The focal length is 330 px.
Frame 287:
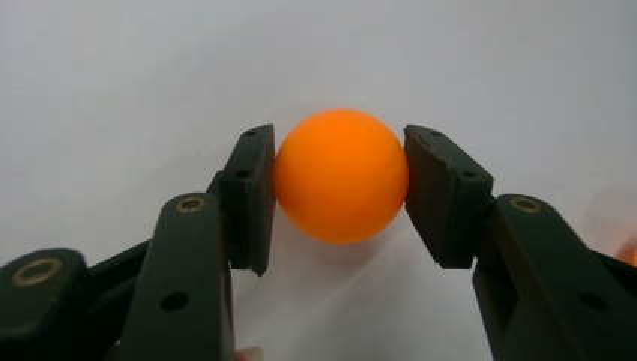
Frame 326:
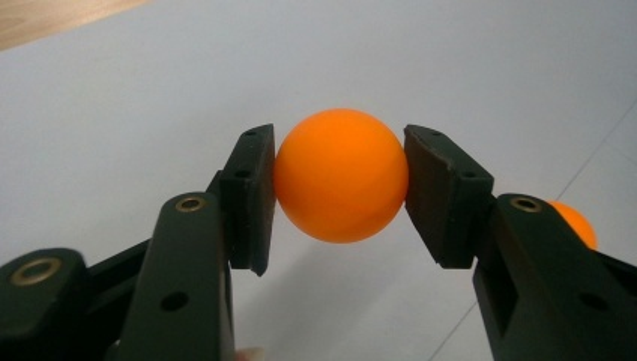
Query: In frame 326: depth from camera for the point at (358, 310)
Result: 6.1 inches
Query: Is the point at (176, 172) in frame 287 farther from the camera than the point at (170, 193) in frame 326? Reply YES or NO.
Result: NO
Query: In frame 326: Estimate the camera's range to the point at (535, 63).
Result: 10.5 inches
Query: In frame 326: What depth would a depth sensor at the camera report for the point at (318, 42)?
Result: 9.7 inches
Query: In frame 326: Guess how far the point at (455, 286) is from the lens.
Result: 6.5 inches
